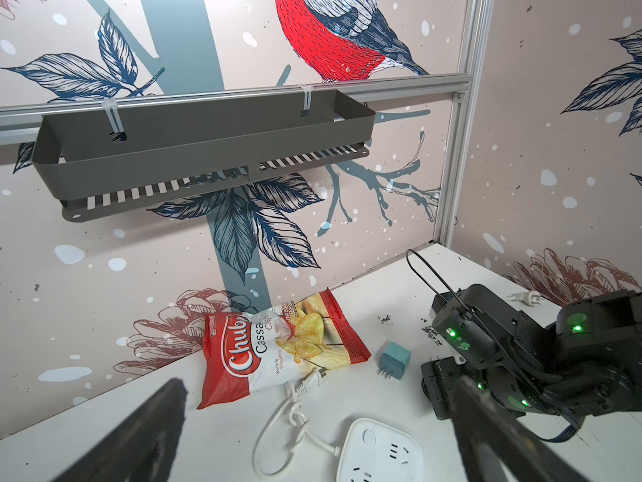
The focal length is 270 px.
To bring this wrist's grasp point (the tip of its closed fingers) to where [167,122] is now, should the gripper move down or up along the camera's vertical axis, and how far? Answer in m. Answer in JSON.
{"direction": "up", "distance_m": 0.200}

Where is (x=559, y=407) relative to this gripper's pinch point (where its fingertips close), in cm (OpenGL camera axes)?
(21.0, -8.6, -14.7)

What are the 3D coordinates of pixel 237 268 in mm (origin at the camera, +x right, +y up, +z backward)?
(-174, -52, -561)

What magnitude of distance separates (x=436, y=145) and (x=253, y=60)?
0.513 m

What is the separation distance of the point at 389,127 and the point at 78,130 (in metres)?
0.562

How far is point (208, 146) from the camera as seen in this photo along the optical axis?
294 millimetres

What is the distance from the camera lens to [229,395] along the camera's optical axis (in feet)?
1.398

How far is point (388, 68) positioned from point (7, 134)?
61.6cm

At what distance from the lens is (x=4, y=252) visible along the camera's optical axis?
1.192 feet

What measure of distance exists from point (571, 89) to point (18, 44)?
85.2 centimetres

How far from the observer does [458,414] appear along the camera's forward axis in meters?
0.091

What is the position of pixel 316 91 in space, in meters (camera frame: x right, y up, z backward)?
(-0.007, 0.237, -0.452)

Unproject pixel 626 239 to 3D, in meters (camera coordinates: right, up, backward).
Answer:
(0.565, 0.004, -0.510)

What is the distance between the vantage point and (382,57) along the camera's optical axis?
1.825ft

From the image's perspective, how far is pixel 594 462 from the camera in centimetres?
36.2

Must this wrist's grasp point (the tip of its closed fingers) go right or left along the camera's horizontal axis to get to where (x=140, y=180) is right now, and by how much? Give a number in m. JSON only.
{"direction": "left", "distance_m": 0.187}

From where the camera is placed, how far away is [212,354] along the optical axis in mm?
457

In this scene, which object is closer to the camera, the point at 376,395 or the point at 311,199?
the point at 376,395

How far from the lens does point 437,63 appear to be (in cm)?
62.7

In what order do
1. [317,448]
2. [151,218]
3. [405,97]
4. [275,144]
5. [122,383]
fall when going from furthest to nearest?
[405,97], [122,383], [151,218], [317,448], [275,144]

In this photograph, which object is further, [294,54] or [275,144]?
[294,54]

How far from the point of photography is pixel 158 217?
45.2 centimetres

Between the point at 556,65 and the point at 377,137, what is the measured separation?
0.349 meters

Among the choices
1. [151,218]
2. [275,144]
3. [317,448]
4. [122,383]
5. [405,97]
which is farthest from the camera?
[405,97]

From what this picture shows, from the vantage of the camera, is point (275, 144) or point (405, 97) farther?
point (405, 97)

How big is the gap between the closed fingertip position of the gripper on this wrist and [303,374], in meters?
0.396

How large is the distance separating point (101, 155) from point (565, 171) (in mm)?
809
